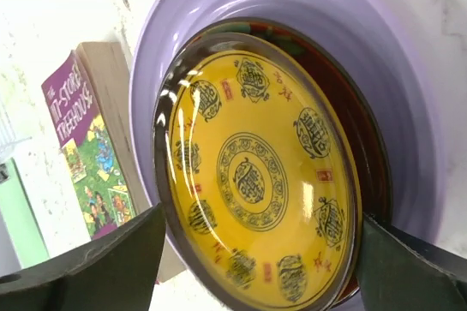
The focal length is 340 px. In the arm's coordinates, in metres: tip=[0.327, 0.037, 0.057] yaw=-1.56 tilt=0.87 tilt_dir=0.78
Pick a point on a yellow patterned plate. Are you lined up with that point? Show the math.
Yellow patterned plate: at (258, 182)
Where the gripper would land, going straight down: (282, 201)
Error right in the image: about -0.016 m
Error up in the image: about 0.006 m
Image right, in the arm's axes = (cos(yaw), sin(yaw)) = (cos(-1.56), sin(-1.56)) = (0.011, -1.000)
Image up, in the arm's axes = (-sin(yaw), cos(yaw)) = (1.000, 0.011)
Move = error right * image right + error up * image up = -0.016 * (0.011, -1.000) + 0.006 * (1.000, 0.011) = (0.006, 0.016) m
Target = tip + move = (0.327, 0.037) + (0.006, 0.016) = (0.333, 0.053) m
Distance to move = sqrt(0.006^2 + 0.016^2) = 0.017 m
Lined up (within 0.02 m)? 0.017 < 0.02, so yes
